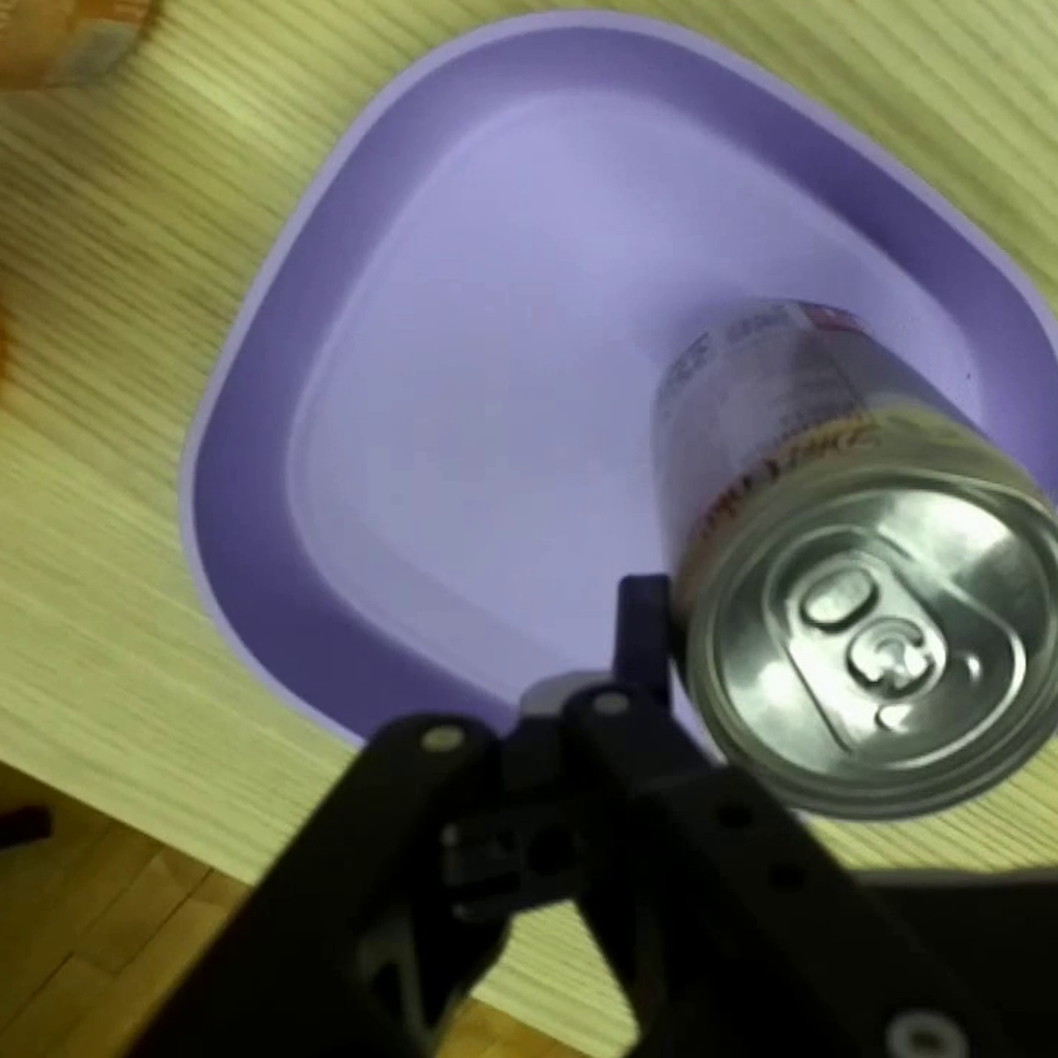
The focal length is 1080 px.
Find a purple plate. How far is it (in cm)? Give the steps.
Location: (587, 185)
Opposite edges: (181, 501), (944, 201)
Size in pixels = sqrt((944 - 181)^2 + (501 - 201)^2) = 820 px
Actual size ≈ 18.0 cm
Distance = focal length * actual size / size in pixels = 1080 * 18.0 / 820 = 23.7 cm
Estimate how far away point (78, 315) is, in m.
0.260
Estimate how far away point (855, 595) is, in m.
0.143
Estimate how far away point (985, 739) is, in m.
0.145
